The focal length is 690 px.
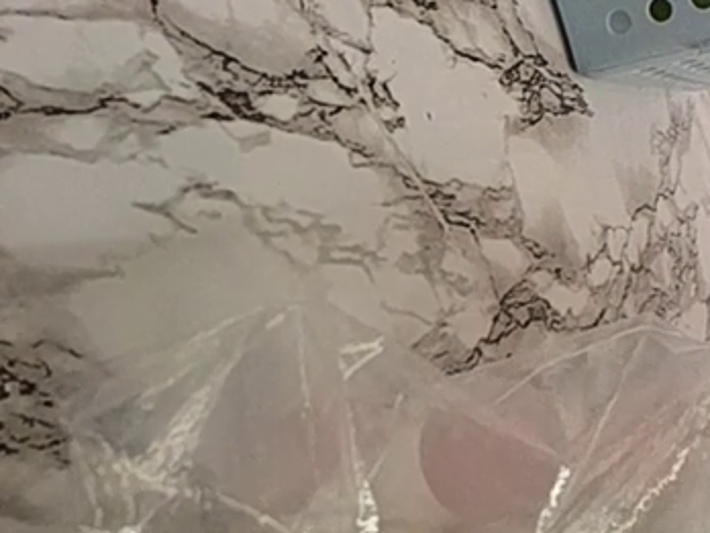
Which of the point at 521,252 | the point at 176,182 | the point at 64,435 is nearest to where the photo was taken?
the point at 64,435

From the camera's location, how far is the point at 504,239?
0.178m

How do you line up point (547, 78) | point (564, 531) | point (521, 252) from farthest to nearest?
point (547, 78)
point (521, 252)
point (564, 531)

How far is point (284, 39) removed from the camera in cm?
12.8

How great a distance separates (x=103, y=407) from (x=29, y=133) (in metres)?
0.040

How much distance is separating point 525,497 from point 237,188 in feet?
0.323

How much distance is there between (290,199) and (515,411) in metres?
0.079

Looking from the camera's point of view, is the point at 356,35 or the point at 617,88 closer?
the point at 356,35

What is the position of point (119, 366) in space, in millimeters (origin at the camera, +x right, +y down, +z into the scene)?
(-34, 14, 94)

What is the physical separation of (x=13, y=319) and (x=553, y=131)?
178 mm

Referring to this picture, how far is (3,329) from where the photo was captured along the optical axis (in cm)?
8.1

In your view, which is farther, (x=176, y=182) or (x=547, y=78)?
(x=547, y=78)

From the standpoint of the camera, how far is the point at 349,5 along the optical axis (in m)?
0.145

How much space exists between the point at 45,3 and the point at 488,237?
118mm

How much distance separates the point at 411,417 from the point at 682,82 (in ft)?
0.818

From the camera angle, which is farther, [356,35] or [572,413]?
[572,413]

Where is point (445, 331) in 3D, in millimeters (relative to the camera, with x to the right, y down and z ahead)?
(20, 14, 153)

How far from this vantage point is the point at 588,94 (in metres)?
0.245

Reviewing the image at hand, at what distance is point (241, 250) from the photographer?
0.372 feet

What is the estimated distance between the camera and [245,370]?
4.31 inches

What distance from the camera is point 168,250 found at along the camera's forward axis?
0.336 ft

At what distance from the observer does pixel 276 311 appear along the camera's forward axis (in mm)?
117

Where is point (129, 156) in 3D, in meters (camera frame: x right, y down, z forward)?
(-0.034, -0.017, 0.100)
